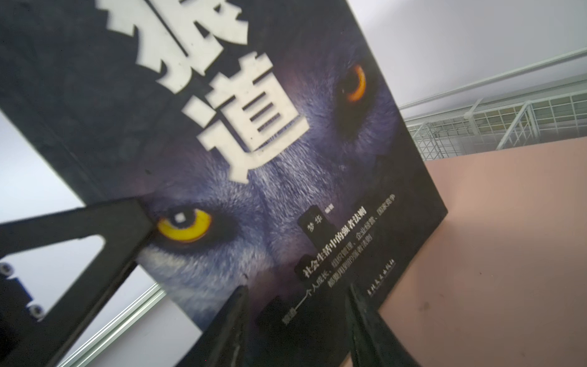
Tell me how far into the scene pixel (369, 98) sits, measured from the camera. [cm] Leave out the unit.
12.6

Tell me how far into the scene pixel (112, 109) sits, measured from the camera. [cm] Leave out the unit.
8.4

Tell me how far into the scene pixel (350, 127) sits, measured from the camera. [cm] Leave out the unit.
12.1

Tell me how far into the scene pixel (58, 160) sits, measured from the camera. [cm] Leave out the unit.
7.8

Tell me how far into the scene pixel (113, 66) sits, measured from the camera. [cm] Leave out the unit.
8.4

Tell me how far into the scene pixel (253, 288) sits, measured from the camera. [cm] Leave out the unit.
10.1

